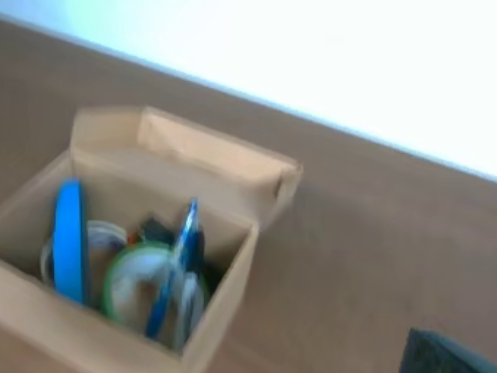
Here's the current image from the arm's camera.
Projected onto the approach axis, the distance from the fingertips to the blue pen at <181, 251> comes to 26.2 centimeters.
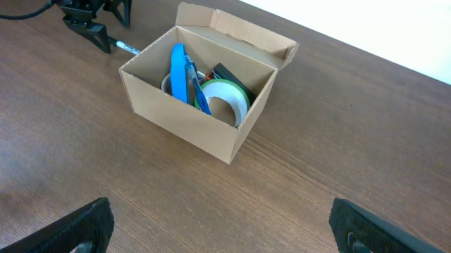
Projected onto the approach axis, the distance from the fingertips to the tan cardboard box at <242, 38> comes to 43.6 centimeters.
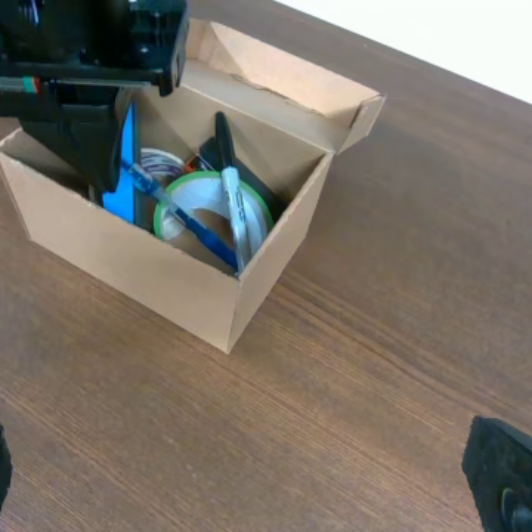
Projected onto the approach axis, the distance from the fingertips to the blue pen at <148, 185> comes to 26.1 centimeters.
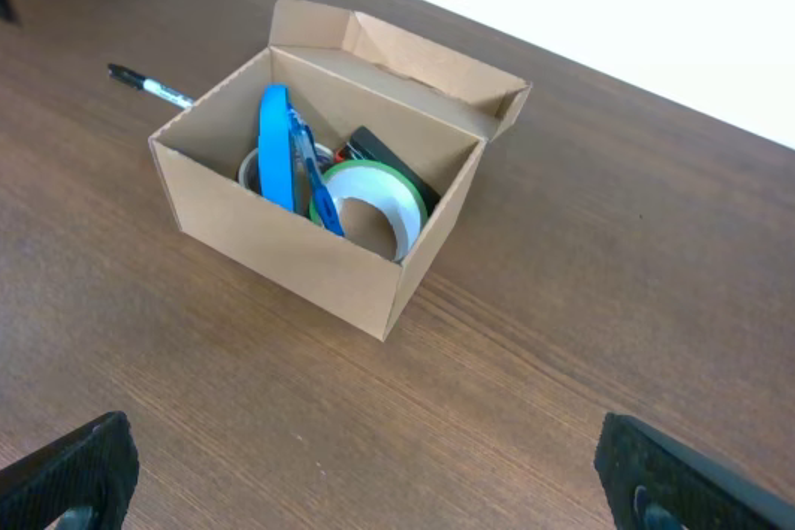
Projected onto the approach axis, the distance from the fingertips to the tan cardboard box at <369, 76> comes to 37.2 centimeters.
